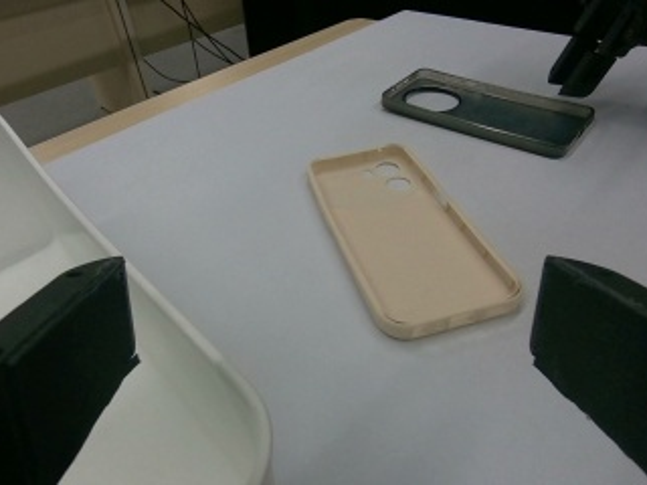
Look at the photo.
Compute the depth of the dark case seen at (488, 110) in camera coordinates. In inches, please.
15.8
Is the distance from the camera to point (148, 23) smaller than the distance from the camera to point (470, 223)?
No.
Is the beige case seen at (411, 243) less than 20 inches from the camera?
Yes.
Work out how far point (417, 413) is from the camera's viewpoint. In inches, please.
7.9
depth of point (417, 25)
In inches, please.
23.6
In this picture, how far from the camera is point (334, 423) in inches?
7.8
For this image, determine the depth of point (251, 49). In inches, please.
60.5
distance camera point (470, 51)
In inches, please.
20.4
